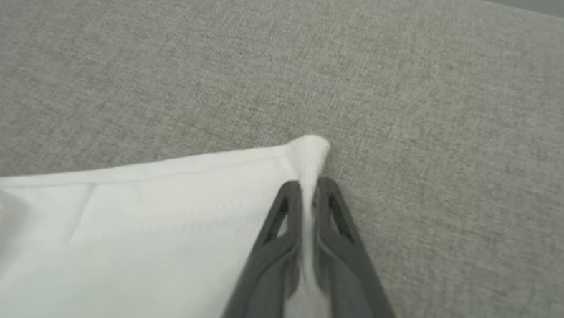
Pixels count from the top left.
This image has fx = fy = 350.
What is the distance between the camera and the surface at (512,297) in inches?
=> 3.3
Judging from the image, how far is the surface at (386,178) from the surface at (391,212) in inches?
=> 0.4
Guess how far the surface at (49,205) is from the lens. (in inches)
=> 4.5
